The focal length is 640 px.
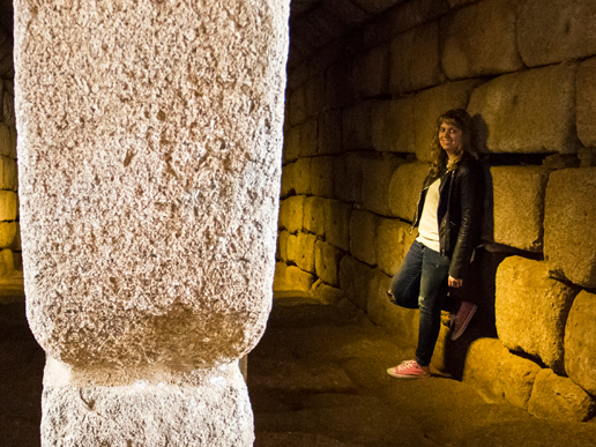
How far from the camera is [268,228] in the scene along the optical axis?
1.33 m

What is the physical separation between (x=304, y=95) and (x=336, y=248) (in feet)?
5.79

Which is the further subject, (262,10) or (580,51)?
(580,51)

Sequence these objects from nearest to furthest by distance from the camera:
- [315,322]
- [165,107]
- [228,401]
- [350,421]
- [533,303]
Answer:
[165,107] → [228,401] → [350,421] → [533,303] → [315,322]

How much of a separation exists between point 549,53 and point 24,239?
2.72 meters

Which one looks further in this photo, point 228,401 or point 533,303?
point 533,303

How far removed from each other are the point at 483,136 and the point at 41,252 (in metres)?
2.91

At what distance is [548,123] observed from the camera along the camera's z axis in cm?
323

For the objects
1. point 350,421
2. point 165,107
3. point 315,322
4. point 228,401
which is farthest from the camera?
point 315,322

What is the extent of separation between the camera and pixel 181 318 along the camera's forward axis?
1337mm

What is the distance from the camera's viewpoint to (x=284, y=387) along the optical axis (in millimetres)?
3194

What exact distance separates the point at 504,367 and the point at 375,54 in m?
2.49

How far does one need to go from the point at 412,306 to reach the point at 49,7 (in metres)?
3.14

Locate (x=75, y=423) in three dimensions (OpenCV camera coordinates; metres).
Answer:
(-0.47, 0.42, 1.35)

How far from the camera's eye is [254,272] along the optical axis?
1340 mm

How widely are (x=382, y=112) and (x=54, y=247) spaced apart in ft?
12.8

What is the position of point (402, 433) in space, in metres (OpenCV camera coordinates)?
(0.38, 0.80, 2.74)

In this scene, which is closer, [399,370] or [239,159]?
[239,159]

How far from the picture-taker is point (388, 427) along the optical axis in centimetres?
277

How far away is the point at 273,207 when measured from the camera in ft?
4.40

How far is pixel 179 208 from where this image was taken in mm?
1264

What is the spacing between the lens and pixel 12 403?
2.60m

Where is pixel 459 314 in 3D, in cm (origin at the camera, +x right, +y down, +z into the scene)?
(82, 46, 373)
